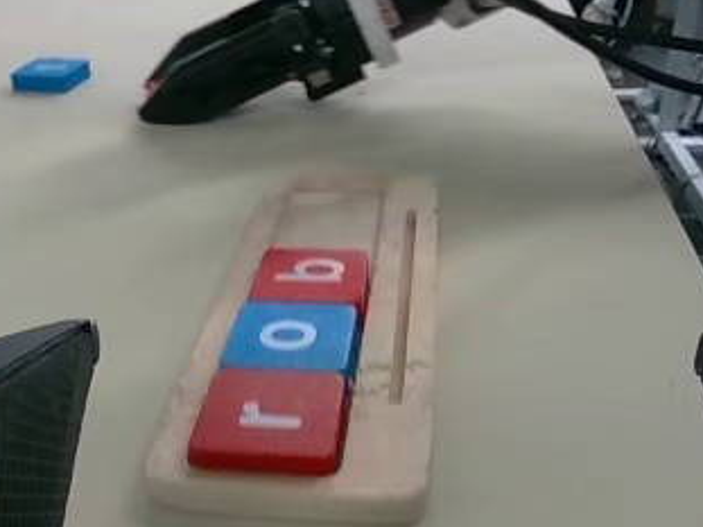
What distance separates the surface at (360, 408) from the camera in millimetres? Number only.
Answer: 203
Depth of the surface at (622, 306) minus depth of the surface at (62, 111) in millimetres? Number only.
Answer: -168
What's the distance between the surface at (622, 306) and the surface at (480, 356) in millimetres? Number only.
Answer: 50
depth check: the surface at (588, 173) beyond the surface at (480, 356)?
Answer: yep
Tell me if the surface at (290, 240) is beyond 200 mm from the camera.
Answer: yep
